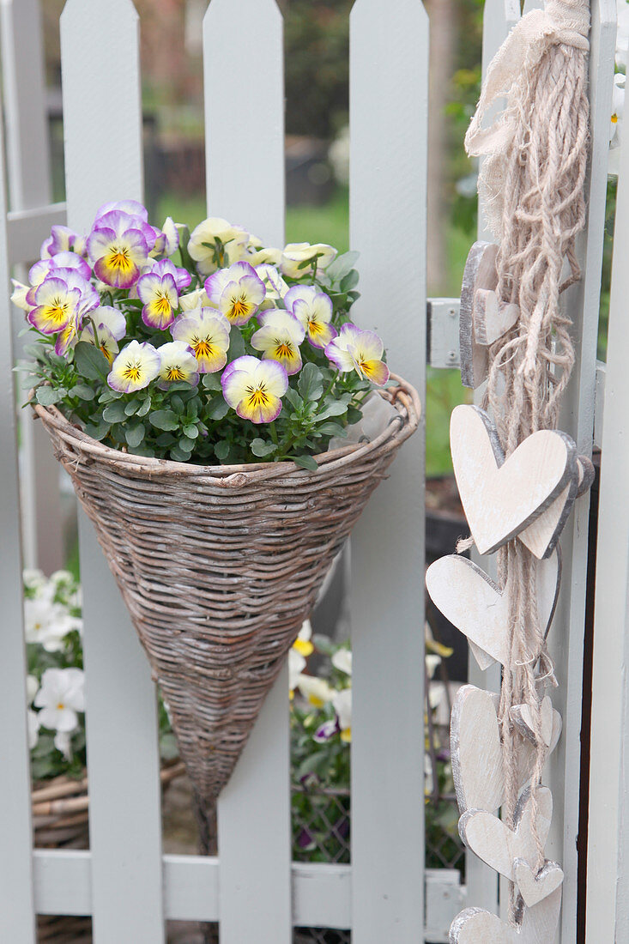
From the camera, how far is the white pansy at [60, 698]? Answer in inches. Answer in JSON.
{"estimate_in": 44.7}
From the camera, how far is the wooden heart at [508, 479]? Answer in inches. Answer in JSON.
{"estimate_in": 29.3}
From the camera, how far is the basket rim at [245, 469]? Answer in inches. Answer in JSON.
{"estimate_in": 30.7}
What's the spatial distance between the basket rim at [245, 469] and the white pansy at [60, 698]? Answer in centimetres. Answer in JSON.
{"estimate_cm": 43.4}
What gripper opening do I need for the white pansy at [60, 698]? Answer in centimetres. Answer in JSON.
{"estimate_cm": 5.1}
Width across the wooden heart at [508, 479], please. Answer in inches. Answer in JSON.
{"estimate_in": 3.5}
